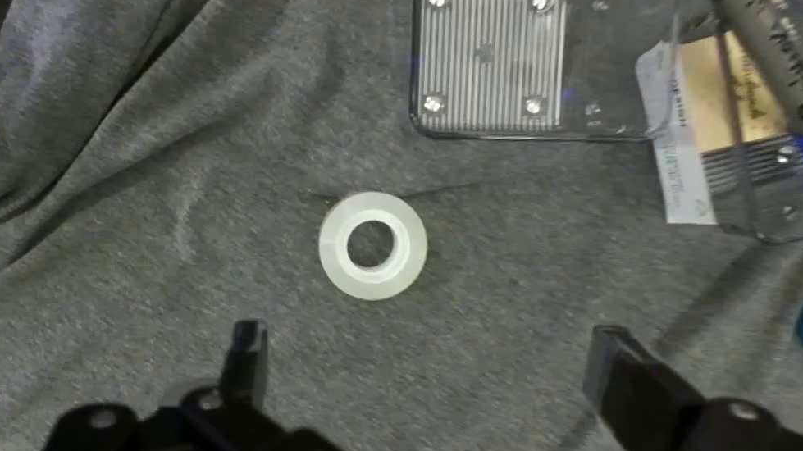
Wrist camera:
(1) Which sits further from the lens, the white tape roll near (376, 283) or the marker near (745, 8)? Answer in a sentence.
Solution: Between the white tape roll near (376, 283) and the marker near (745, 8), the one that lies farther from the camera is the white tape roll.
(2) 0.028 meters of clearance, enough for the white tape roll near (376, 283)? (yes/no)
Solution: no
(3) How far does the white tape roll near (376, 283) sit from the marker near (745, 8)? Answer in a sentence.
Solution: A straight line from the marker near (745, 8) to the white tape roll near (376, 283) would be 7.6 inches long.
